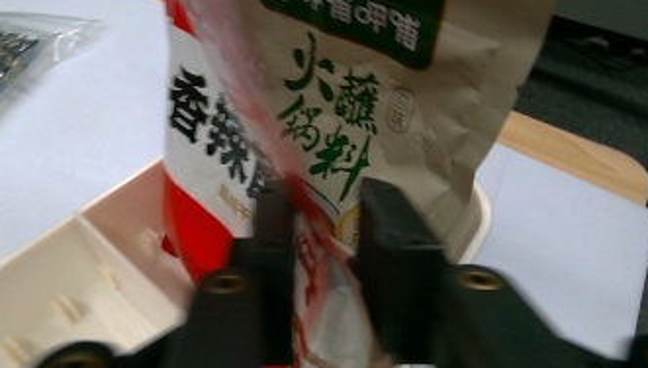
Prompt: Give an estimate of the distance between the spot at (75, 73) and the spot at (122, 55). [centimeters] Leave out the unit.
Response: 4.1

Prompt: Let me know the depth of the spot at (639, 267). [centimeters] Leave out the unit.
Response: 25.5

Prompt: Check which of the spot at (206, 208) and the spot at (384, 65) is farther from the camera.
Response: spot at (206, 208)

